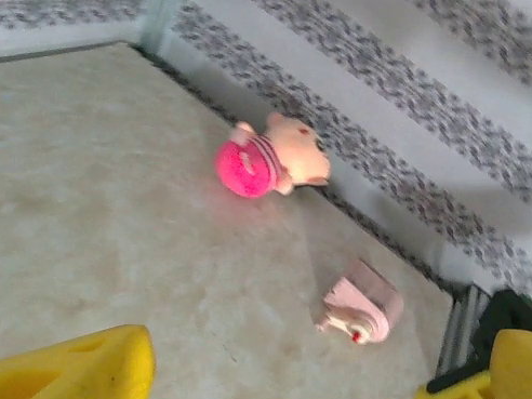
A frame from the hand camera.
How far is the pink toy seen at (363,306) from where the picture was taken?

about 50.3 centimetres

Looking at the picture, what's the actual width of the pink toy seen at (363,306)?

about 8.4 centimetres

